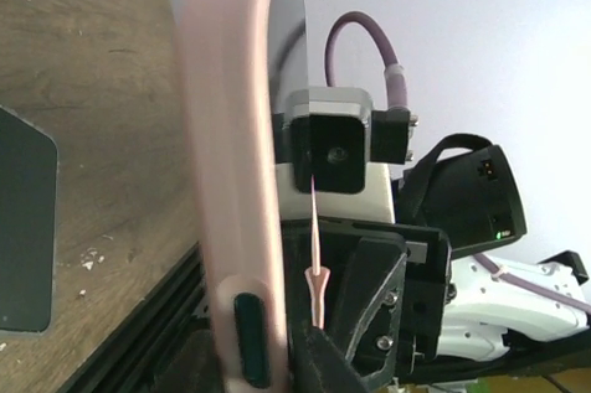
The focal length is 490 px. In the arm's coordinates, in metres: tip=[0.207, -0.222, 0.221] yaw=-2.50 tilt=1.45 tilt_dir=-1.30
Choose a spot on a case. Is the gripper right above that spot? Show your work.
Case: at (236, 187)
Where the gripper would land: left of the picture
Gap right in the picture ≈ -0.038 m (as if seen from straight overhead; perspective puts the point's pixel right of the landing spot)
Gap up in the picture ≈ 0.009 m
Picture right, in the arm's axes = (cos(yaw), sin(yaw)) = (cos(-2.50), sin(-2.50)) = (-0.801, -0.598)
Picture up, in the arm's axes = (-sin(yaw), cos(yaw)) = (0.598, -0.801)
Move = gap right × picture right + gap up × picture up = -0.038 × (-0.801, -0.598) + 0.009 × (0.598, -0.801) = (0.036, 0.016) m
New position = tip + move = (0.207, -0.222) + (0.036, 0.016) = (0.243, -0.206) m
Distance to move = √(0.036² + 0.016²) = 0.039 m
Lined up (within 0.02 m)? 0.039 ≥ 0.02, so no
